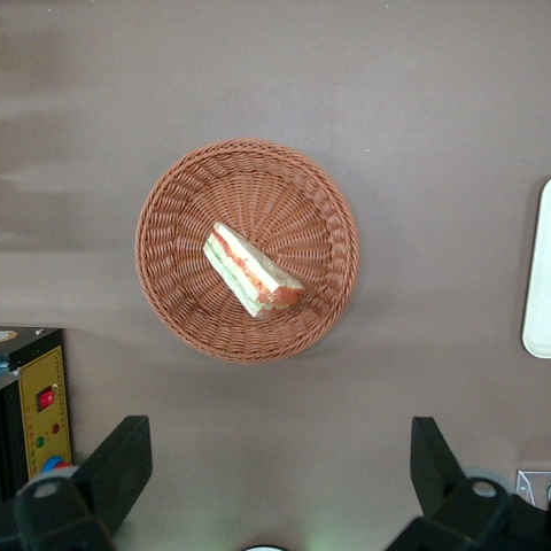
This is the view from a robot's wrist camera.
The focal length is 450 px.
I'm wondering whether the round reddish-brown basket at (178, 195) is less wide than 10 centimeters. Nope.
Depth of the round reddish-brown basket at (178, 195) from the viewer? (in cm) Roughly 59.5 centimeters.
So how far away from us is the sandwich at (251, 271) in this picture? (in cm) Roughly 54.1 centimeters.
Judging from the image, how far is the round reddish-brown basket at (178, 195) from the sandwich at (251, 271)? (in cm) Roughly 15.8 centimeters.
